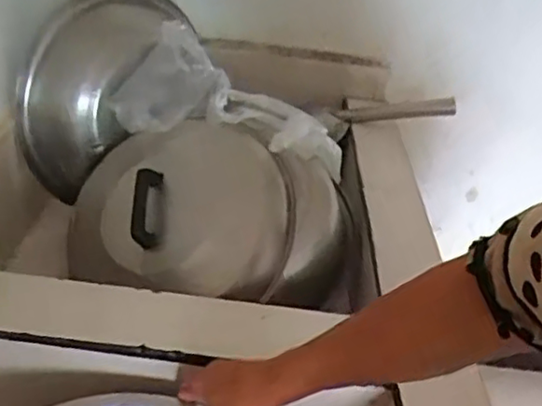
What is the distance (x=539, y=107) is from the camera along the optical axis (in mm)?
1506

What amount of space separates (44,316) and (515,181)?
1.261 meters

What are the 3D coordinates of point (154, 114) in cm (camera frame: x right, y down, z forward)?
(-16.8, -12.7, 90.3)

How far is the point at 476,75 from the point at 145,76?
0.804 metres

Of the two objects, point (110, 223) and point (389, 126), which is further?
point (389, 126)

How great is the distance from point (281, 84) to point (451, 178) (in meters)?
0.468

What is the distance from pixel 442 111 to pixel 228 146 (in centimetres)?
54.9

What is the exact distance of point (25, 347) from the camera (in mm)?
667

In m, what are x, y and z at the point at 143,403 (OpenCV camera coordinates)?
(-0.131, 0.206, 0.648)

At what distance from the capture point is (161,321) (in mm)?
687

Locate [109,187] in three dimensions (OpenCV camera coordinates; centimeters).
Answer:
(-22.9, -2.3, 89.1)

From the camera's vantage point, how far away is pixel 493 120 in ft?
4.865

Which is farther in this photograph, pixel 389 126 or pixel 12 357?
pixel 389 126

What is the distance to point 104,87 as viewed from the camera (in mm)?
951

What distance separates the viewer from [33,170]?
1.006m

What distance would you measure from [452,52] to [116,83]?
738 millimetres

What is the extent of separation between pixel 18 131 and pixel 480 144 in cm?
104.8

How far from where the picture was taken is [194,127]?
0.903 metres

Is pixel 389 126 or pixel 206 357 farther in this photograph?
pixel 389 126

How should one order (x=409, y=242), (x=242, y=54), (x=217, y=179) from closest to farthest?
1. (x=217, y=179)
2. (x=409, y=242)
3. (x=242, y=54)

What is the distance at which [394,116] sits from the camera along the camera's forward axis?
1308 mm

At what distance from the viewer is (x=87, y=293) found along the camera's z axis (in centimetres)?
72.2

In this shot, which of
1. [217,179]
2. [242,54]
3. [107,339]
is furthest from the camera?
[242,54]
